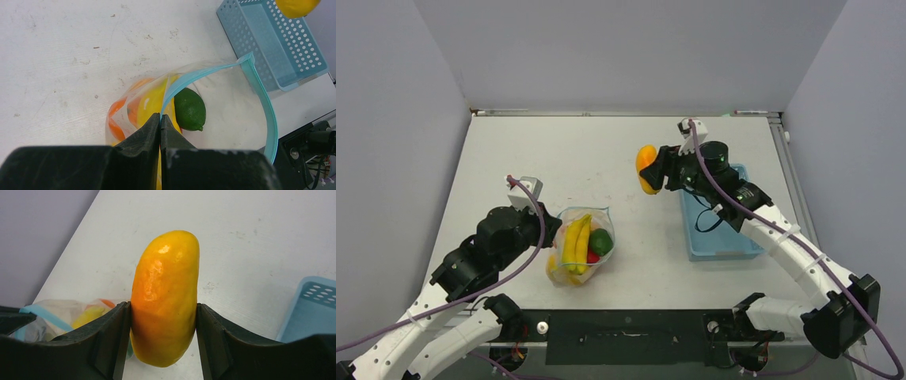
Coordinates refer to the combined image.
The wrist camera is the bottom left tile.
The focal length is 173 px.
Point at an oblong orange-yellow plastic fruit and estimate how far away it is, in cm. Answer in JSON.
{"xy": [166, 297], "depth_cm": 12.0}
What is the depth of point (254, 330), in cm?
34.4
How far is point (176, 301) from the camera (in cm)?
12.1
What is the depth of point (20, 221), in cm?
54.8
